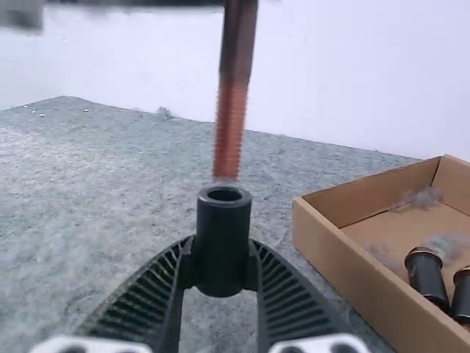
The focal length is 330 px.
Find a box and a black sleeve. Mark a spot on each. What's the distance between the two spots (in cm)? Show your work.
Box: at (345, 251), depth ≈ 19.4 cm
Black sleeve: at (222, 238), depth ≈ 11.4 cm
Difference across the image ≈ 7.3 cm
Depth difference = 19.4 − 11.4 = 8.0 cm
Distance = √(difference across the image² + depth difference²) = √(7.3² + 8.0²) = 10.8 cm
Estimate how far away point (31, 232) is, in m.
0.27
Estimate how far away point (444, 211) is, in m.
0.28
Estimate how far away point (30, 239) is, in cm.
26.4
